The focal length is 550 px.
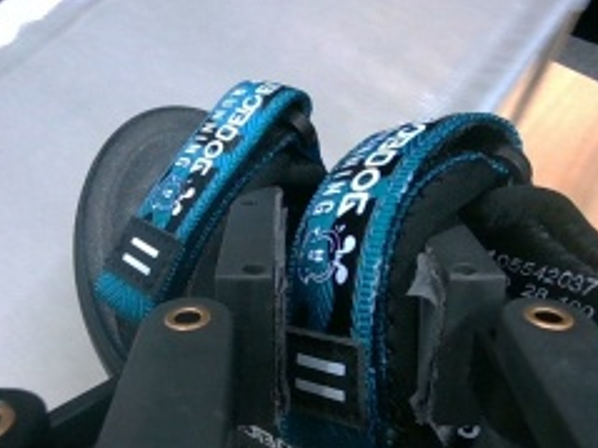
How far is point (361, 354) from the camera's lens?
87mm

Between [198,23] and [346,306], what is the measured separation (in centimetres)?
26.2

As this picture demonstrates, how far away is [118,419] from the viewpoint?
0.059 meters

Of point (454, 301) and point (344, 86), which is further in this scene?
point (344, 86)

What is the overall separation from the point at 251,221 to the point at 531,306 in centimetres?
4.9

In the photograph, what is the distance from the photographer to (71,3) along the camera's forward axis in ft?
1.039

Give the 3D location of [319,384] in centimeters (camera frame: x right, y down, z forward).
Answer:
(0.3, 2.7, 9.1)

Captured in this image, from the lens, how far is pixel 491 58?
28.2cm

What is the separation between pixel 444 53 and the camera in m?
0.288

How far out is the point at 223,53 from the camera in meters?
0.298

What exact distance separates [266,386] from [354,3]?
272 mm

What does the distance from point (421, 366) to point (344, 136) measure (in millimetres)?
187

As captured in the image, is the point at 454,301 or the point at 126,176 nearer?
the point at 454,301

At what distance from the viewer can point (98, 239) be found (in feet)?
0.575

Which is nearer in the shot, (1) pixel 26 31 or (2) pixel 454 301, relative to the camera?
(2) pixel 454 301

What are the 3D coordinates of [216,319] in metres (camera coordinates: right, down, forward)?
(-0.012, 0.014, 0.078)

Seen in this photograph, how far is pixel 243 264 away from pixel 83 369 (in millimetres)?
156

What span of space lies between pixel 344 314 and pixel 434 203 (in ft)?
0.085

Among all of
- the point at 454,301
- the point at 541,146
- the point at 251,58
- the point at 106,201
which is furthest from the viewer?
the point at 541,146

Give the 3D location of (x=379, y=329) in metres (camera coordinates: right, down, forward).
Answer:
(0.013, 0.017, 0.088)

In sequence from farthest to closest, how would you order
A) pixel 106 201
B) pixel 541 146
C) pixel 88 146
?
pixel 541 146, pixel 88 146, pixel 106 201

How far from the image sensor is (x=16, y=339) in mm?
220

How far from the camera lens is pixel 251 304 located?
8.4 centimetres
